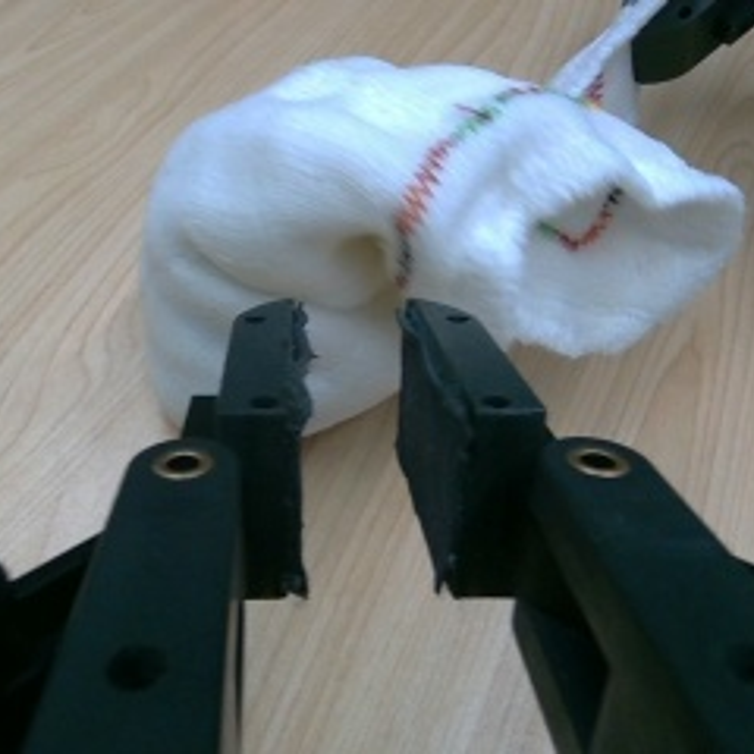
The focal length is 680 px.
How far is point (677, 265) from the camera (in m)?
0.144
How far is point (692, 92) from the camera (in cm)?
29.5
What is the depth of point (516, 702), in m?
0.149
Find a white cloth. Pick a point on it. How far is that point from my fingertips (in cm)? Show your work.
Where the fingertips would meet: at (365, 389), depth ~ 11.2 cm
White cloth: at (444, 183), depth ~ 10.7 cm
Forward = object depth - fingertip depth = 10.7 - 11.2 = -0.5 cm
Right of the fingertips ~ 1.2 cm
Down from the fingertips ~ -3.2 cm
Total distance = sqrt(forward**2 + right**2 + down**2) = sqrt((-0.5)**2 + 1.2**2 + (-3.2)**2) = 3.5 cm
